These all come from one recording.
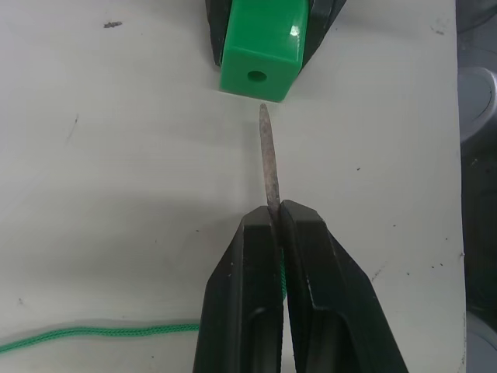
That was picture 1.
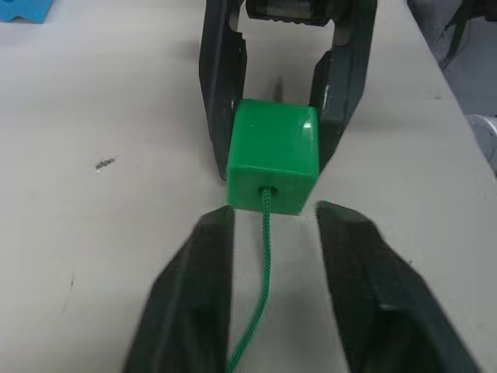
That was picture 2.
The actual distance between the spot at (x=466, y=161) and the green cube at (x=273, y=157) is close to 0.096 m.
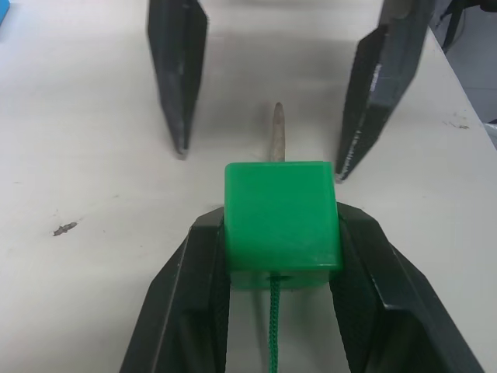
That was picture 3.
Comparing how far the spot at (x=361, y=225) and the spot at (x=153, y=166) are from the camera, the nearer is the spot at (x=361, y=225).
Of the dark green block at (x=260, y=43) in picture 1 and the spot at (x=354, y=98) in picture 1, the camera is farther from the spot at (x=354, y=98) in picture 1.
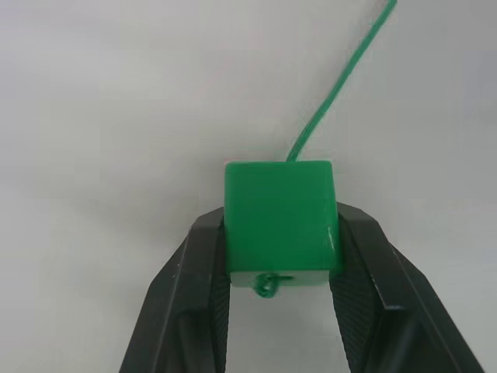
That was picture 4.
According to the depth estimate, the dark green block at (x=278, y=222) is 0.075 m from the camera.
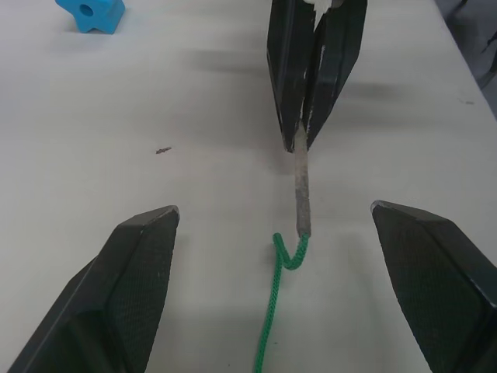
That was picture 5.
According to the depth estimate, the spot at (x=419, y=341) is 0.075 m from the camera.
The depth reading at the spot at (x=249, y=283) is 0.112 m.
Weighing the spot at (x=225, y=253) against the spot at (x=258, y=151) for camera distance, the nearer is the spot at (x=225, y=253).
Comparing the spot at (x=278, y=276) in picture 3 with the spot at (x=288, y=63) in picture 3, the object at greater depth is the spot at (x=288, y=63) in picture 3.
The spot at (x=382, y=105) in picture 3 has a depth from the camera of 0.094 m.
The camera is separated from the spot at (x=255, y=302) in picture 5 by 0.108 m.
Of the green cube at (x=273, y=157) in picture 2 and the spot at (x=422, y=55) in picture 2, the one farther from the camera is the spot at (x=422, y=55) in picture 2.
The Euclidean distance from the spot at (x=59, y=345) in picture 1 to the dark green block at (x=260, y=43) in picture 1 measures 0.123 m.
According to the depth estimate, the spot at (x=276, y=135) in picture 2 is 0.097 m from the camera.
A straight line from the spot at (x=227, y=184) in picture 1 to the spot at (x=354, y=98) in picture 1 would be 0.071 m long.
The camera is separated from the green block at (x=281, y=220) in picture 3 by 0.074 m.
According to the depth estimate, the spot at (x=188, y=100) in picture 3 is 0.104 m from the camera.
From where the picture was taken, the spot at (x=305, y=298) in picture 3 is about 0.091 m away.
